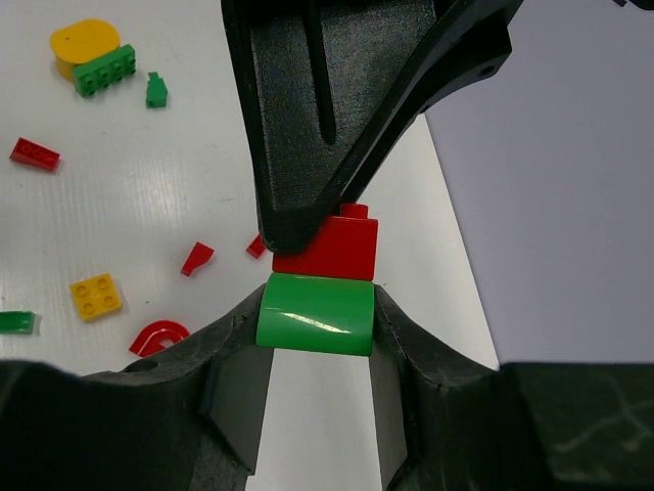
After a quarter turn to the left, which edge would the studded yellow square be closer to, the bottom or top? bottom
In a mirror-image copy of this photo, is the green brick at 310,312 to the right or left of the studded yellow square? left
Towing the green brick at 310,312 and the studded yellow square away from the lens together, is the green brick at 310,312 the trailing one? yes
